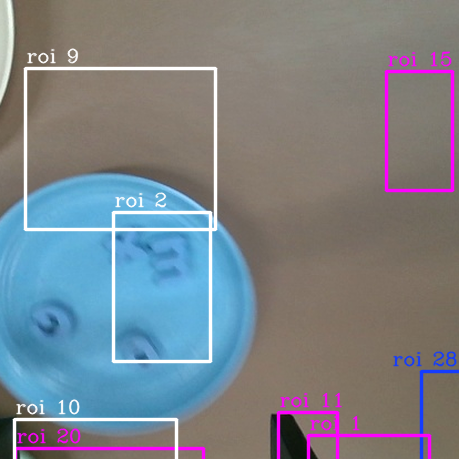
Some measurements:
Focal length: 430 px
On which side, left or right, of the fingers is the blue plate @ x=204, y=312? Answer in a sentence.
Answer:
With respect to the fingers, the blue plate @ x=204, y=312 is located on the right.
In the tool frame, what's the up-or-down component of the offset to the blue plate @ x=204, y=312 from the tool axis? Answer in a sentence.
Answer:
In the end effector frame, the vertical misalignment between the approach axis and the blue plate @ x=204, y=312 is 0.3 inches up.
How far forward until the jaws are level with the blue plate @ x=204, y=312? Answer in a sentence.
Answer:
Counting only the direction the gripper points, the blue plate @ x=204, y=312 is ahead of the jaw tips by 6.4 inches.
